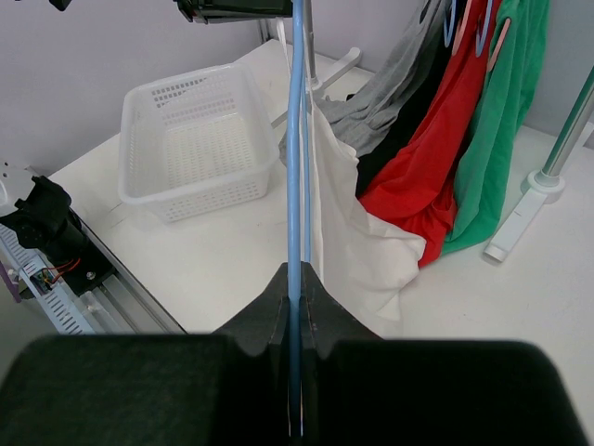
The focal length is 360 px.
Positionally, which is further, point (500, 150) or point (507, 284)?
point (507, 284)

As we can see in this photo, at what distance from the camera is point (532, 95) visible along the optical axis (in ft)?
2.112

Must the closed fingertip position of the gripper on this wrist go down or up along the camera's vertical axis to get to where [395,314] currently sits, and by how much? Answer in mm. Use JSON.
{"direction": "down", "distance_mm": 100}

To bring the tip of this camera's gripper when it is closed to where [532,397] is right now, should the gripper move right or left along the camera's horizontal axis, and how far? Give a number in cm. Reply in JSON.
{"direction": "right", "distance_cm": 2.1}

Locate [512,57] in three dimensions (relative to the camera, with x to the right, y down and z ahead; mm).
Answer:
(234, -185, 390)

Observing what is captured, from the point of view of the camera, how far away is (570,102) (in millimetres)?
660

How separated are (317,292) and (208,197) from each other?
52.7cm

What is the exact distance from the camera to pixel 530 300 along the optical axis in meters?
0.497

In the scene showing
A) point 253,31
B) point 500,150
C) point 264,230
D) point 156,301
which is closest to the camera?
point 500,150

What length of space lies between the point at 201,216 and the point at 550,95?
2.258ft

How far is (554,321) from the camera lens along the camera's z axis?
18.77 inches

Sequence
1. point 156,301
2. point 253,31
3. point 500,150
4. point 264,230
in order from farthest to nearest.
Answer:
point 253,31, point 264,230, point 156,301, point 500,150

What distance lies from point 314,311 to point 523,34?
42.6 centimetres

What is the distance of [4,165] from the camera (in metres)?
0.480

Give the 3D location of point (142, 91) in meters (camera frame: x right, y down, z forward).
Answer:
(-0.324, -0.283, 0.749)

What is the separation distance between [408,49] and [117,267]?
580 mm

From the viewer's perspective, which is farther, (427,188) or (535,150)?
(535,150)

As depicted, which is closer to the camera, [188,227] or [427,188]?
[427,188]

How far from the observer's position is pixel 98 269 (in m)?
0.592

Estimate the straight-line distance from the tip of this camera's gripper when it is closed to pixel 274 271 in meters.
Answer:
0.424

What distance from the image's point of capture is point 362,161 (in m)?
0.596

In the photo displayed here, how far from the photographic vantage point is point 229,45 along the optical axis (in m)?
1.016

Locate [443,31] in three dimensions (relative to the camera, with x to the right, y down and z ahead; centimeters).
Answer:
(17.6, -23.9, 43.6)

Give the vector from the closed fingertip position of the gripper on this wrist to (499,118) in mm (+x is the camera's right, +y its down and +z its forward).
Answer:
(228, -140, 254)

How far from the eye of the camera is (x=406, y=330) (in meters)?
0.491

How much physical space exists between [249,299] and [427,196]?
0.307 metres

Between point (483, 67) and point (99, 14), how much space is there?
30.00 inches
